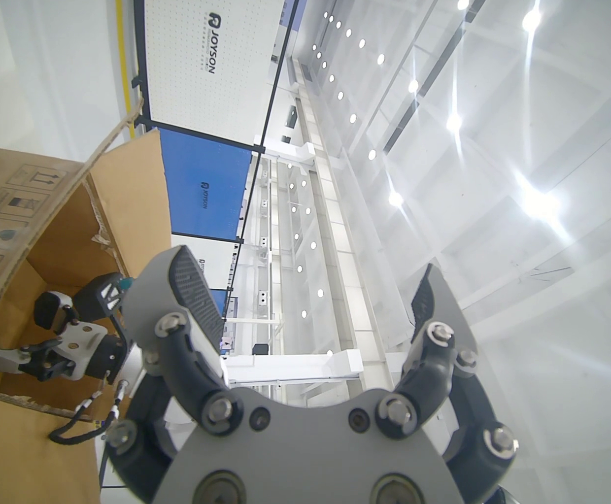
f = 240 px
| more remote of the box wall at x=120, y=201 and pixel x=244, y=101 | Pixel x=244, y=101 |
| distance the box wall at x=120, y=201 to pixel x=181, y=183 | 8.4 feet |
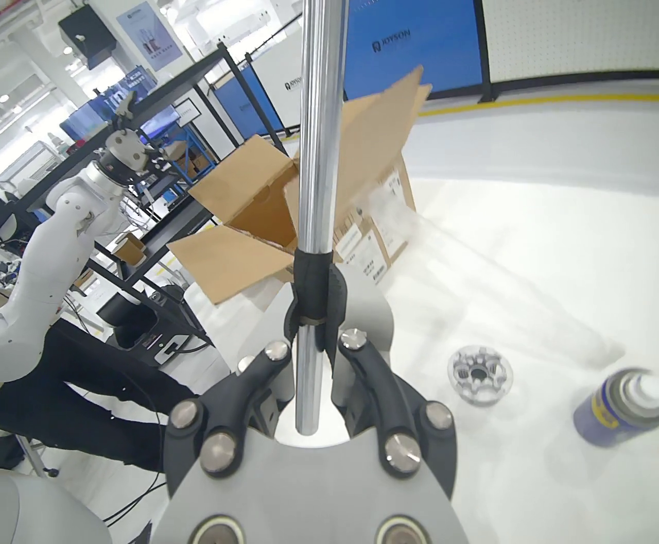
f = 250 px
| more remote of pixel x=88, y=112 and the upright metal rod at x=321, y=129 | Pixel x=88, y=112 |
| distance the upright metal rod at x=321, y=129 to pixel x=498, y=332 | 1.1 feet |
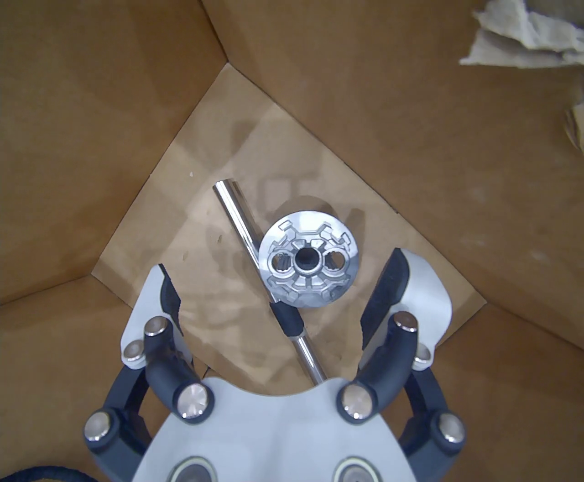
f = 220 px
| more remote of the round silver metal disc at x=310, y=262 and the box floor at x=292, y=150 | The box floor |
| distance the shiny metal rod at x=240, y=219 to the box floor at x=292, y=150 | 0.2 feet |
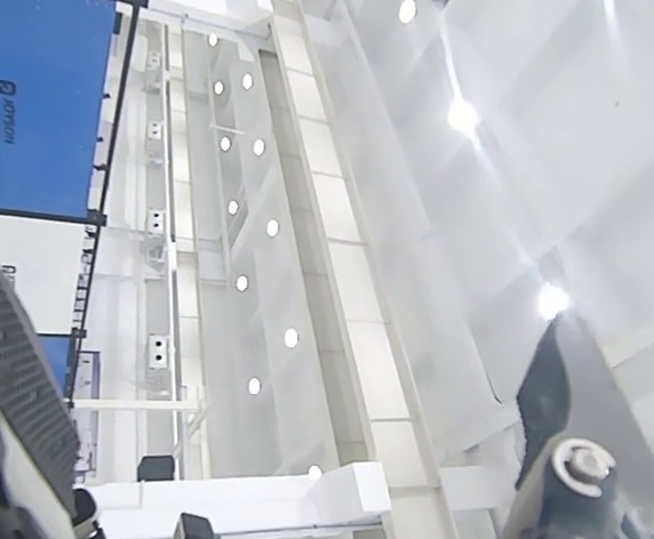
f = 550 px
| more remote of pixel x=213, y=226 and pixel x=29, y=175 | Pixel x=213, y=226 |
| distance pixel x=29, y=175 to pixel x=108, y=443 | 15.8 feet |
